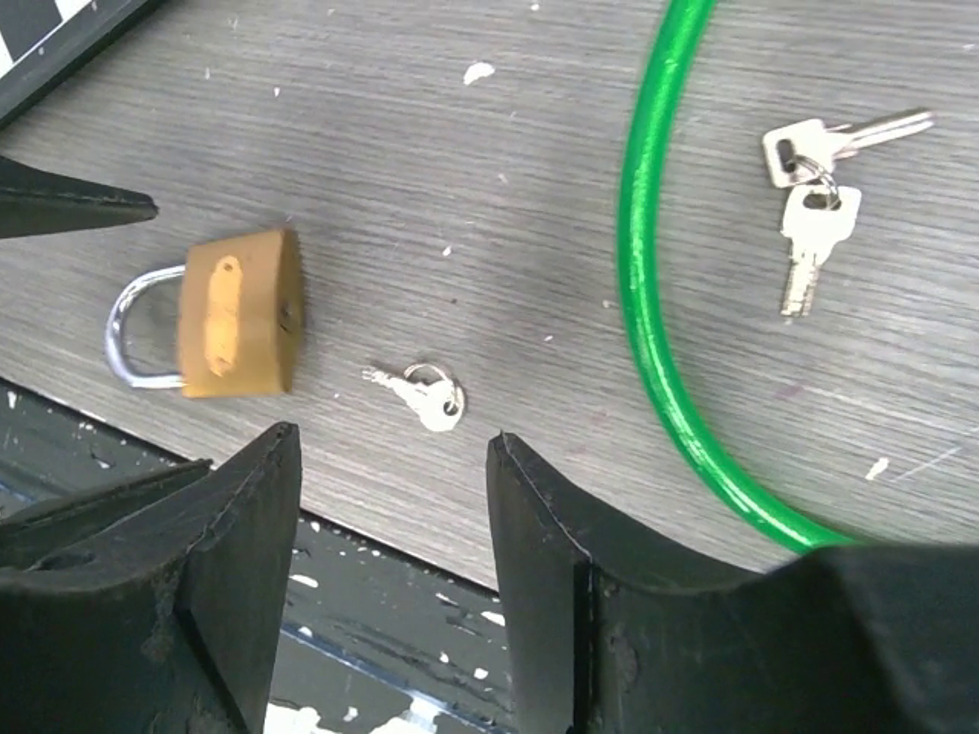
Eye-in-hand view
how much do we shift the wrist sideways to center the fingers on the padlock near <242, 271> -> 0.062 m left
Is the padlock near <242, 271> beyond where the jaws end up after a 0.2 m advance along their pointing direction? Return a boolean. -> False
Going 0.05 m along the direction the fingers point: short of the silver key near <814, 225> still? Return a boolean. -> True
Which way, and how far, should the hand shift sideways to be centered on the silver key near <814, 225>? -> 0.125 m right
